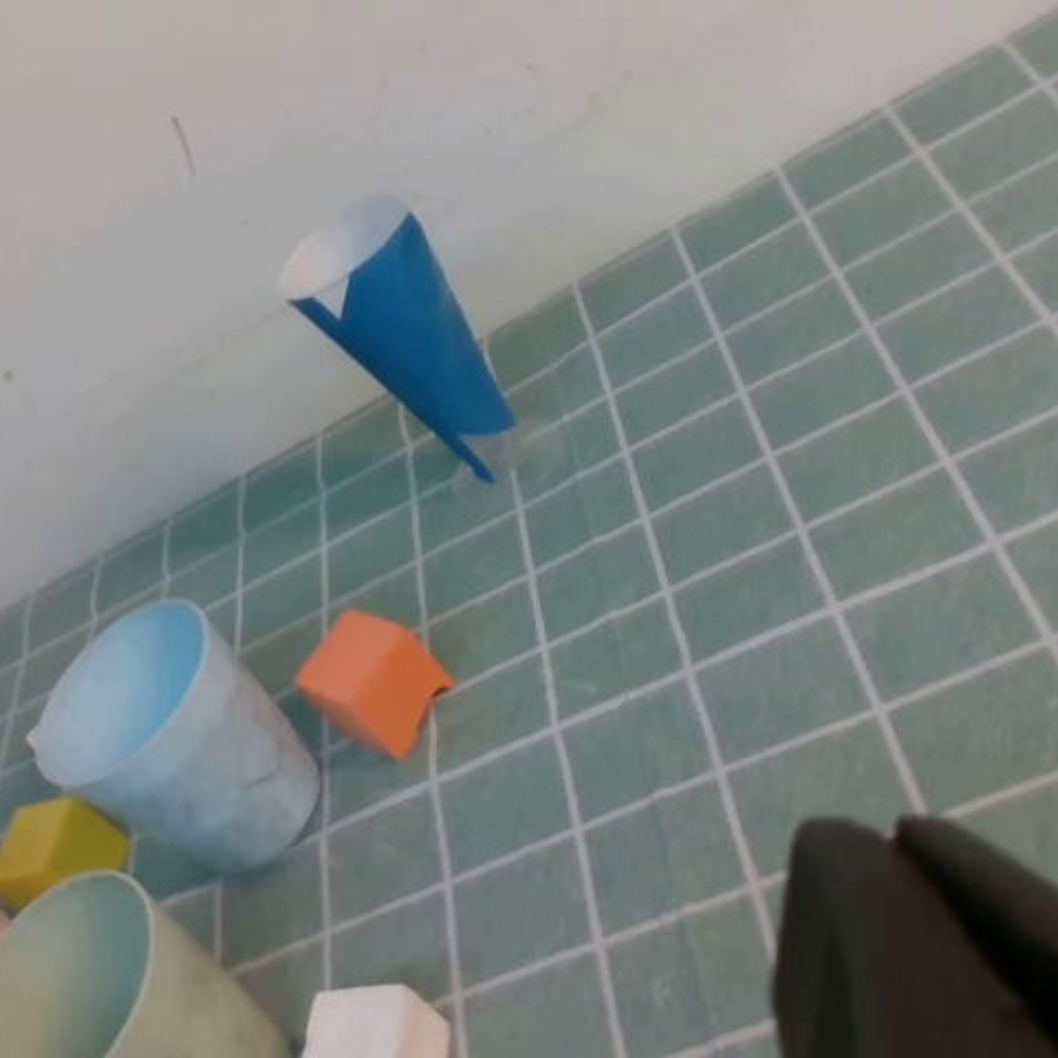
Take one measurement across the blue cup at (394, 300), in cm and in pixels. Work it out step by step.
Actual size ≈ 10.8 cm
Opposite edges: (323, 229), (513, 419)
Size in pixels = √((513 - 323)² + (419 - 229)²) = 269 px
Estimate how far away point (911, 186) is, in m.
0.517
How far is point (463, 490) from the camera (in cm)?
55.4
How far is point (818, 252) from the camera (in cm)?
52.4
